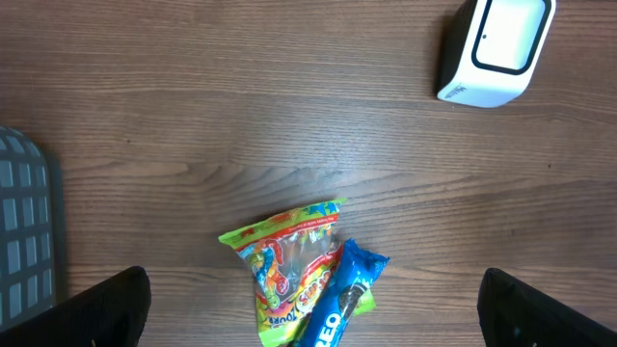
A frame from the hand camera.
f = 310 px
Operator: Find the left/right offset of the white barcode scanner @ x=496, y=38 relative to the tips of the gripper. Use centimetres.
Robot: Right: 20.4 cm
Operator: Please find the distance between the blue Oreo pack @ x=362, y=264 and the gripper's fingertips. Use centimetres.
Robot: About 26.2 cm
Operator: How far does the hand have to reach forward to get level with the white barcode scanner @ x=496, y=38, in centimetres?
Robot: About 30.3 cm
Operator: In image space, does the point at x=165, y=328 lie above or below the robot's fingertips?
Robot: Below
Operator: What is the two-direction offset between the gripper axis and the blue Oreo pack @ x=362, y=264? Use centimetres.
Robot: Right: 5.8 cm / down: 16.7 cm
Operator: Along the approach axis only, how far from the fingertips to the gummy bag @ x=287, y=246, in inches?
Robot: About 7.5 in
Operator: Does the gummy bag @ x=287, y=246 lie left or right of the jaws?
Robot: Left
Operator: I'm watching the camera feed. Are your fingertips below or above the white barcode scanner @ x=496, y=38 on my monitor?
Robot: Below
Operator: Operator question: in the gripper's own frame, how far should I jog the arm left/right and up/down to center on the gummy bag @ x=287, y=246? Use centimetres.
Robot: Left: 2.3 cm / down: 14.0 cm
